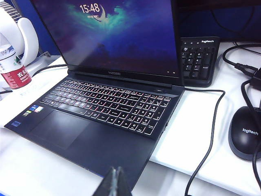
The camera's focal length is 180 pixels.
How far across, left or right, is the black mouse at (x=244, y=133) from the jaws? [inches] right: 6.6
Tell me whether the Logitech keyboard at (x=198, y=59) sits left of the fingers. nope
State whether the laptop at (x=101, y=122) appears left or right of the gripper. left
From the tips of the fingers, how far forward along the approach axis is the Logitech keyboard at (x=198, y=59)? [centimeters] 37.1
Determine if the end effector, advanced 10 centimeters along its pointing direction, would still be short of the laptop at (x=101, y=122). yep
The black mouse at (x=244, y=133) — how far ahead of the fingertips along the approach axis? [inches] 5.7
